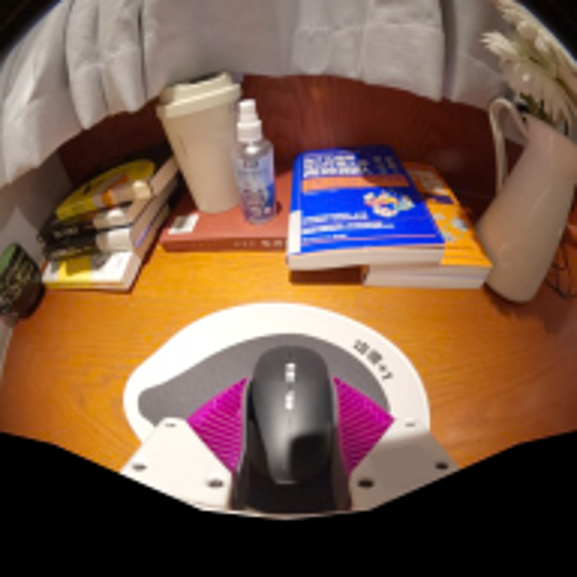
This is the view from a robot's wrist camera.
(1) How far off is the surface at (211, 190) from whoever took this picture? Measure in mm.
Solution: The surface at (211, 190) sits about 281 mm away.
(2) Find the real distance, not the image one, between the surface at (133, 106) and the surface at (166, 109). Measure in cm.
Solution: It comes to 4.1 cm.
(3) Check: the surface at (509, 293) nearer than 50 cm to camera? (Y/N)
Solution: Y.
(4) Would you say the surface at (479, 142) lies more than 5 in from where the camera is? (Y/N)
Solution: Y.
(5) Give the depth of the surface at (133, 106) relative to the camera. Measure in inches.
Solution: Depth: 5.9 in.
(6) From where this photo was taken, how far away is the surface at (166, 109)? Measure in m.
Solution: The depth is 0.185 m.
